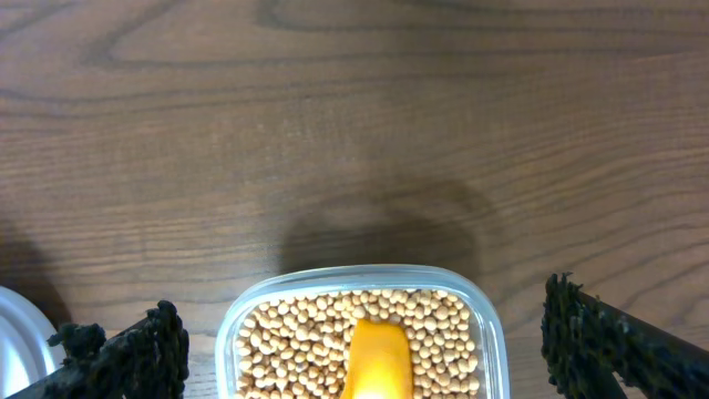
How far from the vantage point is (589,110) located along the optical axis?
25.5 cm

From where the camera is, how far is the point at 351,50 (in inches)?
10.35

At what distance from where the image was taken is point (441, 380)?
20.9cm

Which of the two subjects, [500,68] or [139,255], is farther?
[139,255]

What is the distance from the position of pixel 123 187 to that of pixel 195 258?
0.08 meters

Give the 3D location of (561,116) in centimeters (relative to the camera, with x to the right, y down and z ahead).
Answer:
(15.1, -5.8, 25.6)

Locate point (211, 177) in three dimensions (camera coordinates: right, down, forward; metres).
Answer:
(-0.107, -0.015, 0.273)

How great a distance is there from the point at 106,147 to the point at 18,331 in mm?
145

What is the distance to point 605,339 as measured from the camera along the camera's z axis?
0.236ft

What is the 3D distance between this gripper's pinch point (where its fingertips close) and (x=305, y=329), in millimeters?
131

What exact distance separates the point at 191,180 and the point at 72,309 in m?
0.14

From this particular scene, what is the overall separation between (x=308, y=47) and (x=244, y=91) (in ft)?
0.19

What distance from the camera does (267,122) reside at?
0.882 feet

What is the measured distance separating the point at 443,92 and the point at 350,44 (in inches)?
3.01

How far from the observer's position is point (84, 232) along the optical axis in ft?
0.92

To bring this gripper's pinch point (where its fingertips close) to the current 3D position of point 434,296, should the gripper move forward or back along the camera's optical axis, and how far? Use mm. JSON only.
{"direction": "forward", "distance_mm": 113}

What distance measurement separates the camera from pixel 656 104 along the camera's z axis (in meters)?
0.25

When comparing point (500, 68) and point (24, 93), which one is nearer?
point (500, 68)

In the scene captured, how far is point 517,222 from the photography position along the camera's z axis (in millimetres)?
261

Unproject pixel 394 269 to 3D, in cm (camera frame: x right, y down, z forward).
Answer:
(2.4, 4.0, 20.0)

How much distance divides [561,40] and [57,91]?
1.250 ft

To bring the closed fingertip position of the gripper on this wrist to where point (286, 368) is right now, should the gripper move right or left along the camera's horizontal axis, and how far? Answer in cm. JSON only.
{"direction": "left", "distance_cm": 3.8}

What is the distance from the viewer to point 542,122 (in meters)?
0.26

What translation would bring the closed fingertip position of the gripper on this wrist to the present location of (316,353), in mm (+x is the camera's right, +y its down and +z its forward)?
(-21, 58, 120)

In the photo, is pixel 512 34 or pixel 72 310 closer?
pixel 512 34
